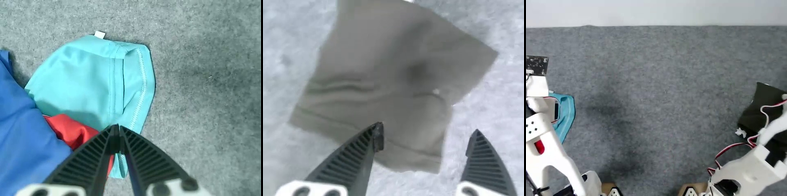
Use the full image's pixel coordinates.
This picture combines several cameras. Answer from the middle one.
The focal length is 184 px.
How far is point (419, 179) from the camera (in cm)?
25.9
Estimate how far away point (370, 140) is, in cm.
11.4
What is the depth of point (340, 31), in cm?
19.7
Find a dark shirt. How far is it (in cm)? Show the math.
Pixel: (394, 81)
Edges: (320, 49), (451, 108)
Apparent size = √((451 - 320)² + (108 - 49)²) = 144 px
Physical size ≈ 16.8 cm
Distance = focal length · physical size / apparent size = 184 · 16.8 / 144 = 21.5 cm
